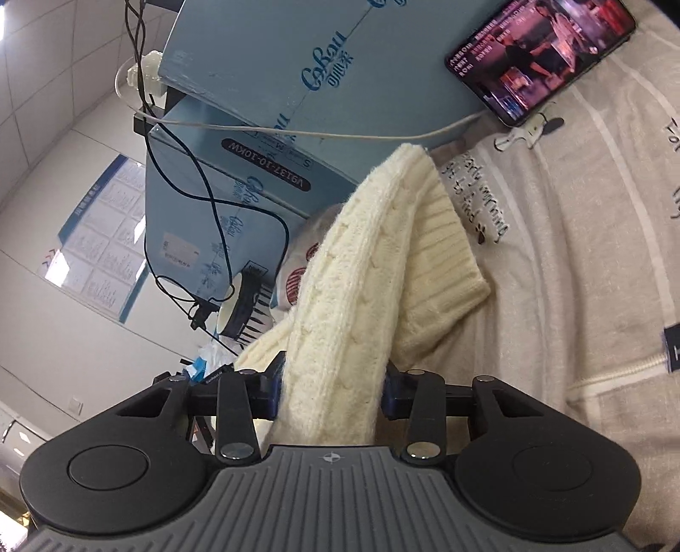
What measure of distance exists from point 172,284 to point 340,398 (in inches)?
25.90

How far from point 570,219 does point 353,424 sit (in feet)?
0.440

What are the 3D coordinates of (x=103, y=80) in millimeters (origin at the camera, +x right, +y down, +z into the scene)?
(-2011, -1806, 1833)

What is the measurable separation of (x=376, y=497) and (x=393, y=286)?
0.247ft

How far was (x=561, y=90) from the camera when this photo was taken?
0.147m

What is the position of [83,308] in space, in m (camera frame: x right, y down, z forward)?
(-1.586, 0.157, 1.591)

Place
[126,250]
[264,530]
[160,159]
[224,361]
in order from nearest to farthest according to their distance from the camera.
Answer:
[264,530] → [160,159] → [224,361] → [126,250]

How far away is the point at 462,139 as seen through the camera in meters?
0.224

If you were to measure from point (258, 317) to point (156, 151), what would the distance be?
0.288m

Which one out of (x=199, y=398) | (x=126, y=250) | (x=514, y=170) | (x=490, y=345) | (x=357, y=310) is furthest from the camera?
(x=126, y=250)

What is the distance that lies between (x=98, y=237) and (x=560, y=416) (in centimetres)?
242.3

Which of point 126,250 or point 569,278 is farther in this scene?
point 126,250

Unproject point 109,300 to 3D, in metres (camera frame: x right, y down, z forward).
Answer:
(-1.434, 0.109, 1.713)

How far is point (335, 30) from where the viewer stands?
0.179m

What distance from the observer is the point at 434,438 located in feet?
0.201

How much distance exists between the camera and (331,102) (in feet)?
0.742

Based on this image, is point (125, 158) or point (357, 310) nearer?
point (357, 310)

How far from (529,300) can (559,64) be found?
0.578 feet

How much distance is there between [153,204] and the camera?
0.406 m

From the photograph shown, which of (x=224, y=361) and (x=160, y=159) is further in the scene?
(x=224, y=361)

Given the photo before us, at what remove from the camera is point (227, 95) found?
22.8cm

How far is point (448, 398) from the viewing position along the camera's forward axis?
8.2 cm

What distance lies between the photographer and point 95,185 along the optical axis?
1.846 meters
